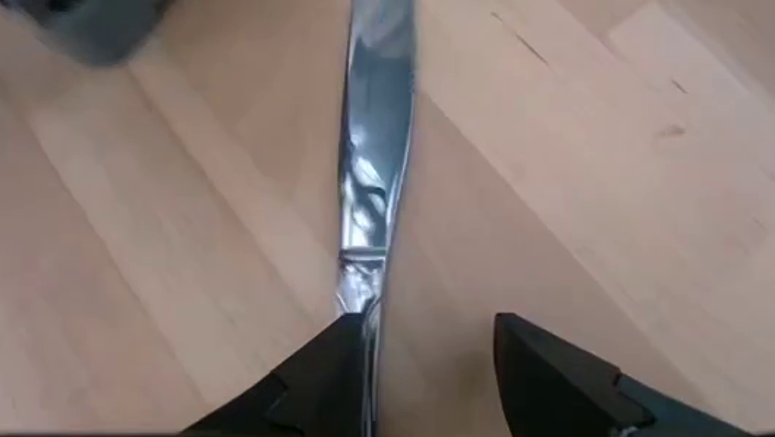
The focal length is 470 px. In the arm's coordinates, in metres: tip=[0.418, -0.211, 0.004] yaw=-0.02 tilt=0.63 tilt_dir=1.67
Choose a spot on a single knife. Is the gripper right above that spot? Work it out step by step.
Single knife: pixel (372, 161)
Going straight down, the gripper lands at: (429, 343)
Gap right in the image ~ -0.012 m
Gap up in the image ~ 0.044 m
Image right, in the arm's axes = (cos(yaw), sin(yaw)) = (cos(-0.02), sin(-0.02)) = (1.000, -0.020)
Image up, in the arm's axes = (-sin(yaw), cos(yaw)) = (0.020, 1.000)
Move = gap right * image right + gap up * image up = -0.012 * (1.000, -0.020) + 0.044 * (0.020, 1.000) = (-0.011, 0.044) m
Goal = tip + move = (0.418, -0.211) + (-0.011, 0.044) = (0.407, -0.167) m
Length of the move = sqrt((-0.011)**2 + 0.044**2) = 0.045 m
Lined up (within 0.02 m)? 0.045 >= 0.02, so no
